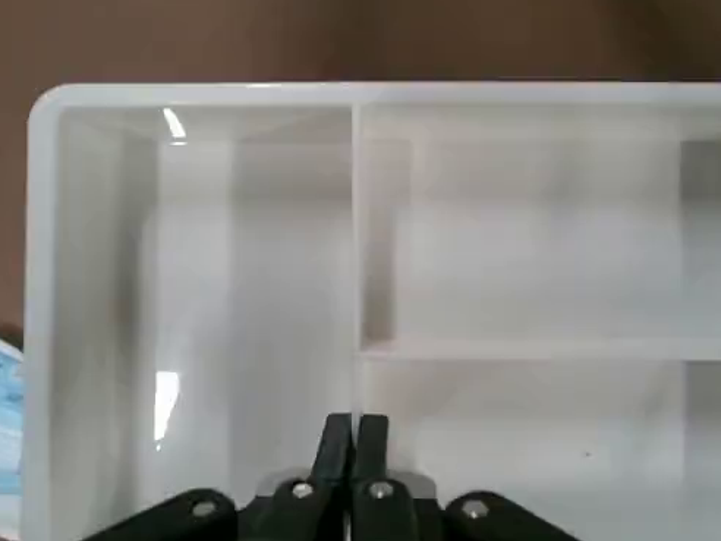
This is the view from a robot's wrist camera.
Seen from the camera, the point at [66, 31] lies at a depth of 42 centimetres.
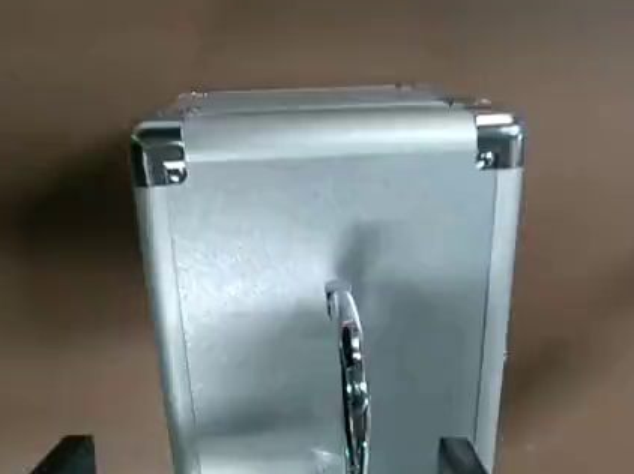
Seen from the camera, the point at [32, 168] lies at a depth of 37 centimetres.
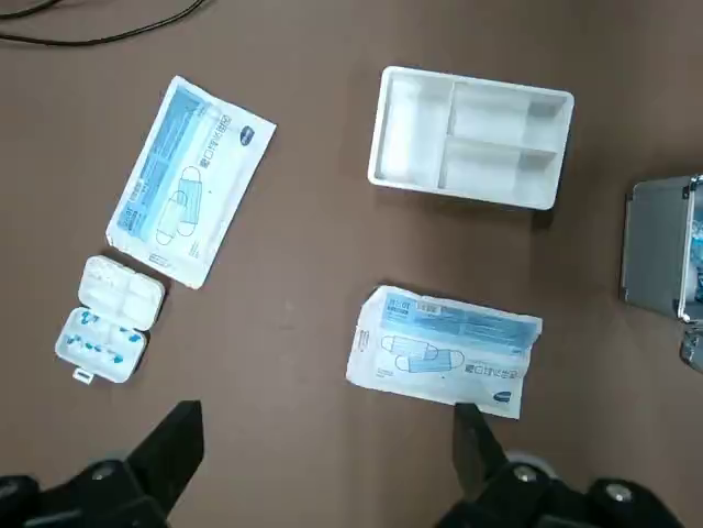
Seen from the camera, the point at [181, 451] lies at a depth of 12 centimetres.
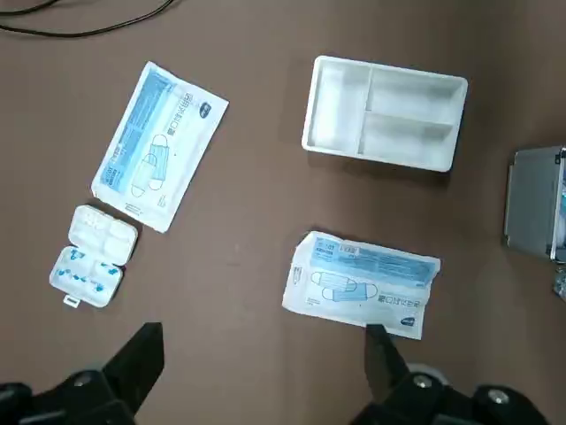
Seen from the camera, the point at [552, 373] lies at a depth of 59 centimetres.
